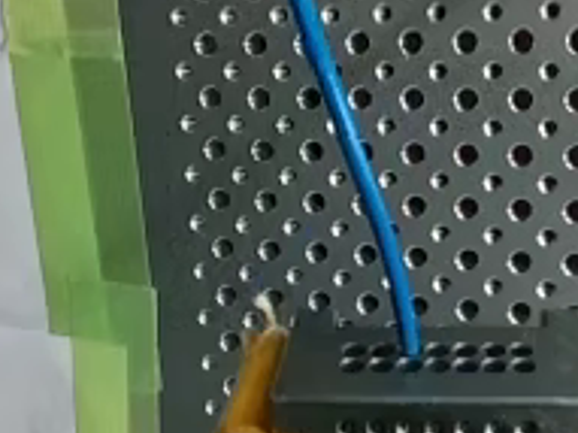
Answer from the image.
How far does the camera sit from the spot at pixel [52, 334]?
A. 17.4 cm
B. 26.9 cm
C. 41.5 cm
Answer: C.
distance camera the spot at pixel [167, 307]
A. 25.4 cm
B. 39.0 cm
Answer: B.
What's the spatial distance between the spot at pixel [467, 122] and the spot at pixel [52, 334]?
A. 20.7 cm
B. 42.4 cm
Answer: A.
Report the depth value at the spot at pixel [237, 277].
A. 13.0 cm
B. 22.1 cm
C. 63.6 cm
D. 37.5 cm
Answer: D.
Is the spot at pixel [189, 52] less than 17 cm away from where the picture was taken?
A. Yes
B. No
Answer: B.
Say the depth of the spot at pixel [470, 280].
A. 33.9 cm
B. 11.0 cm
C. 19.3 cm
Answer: A.
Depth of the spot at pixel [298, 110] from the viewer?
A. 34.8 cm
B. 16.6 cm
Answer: A.
